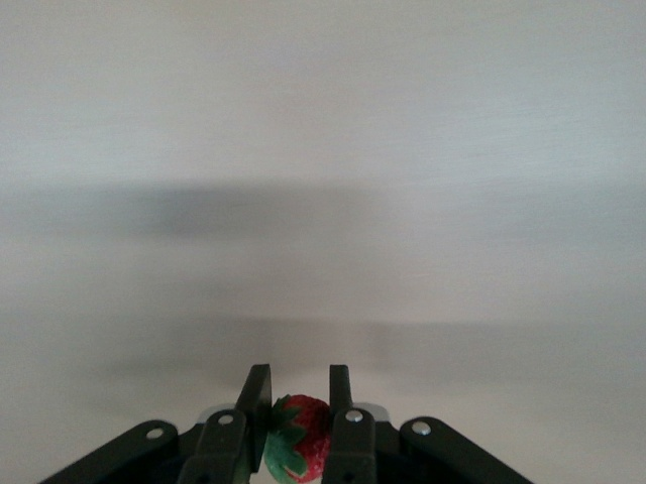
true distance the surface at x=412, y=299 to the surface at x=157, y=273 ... 14.8cm
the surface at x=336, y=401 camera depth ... 12.9cm
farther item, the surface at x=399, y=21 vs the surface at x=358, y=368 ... The surface at x=358, y=368
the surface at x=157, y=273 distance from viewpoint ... 22.8cm
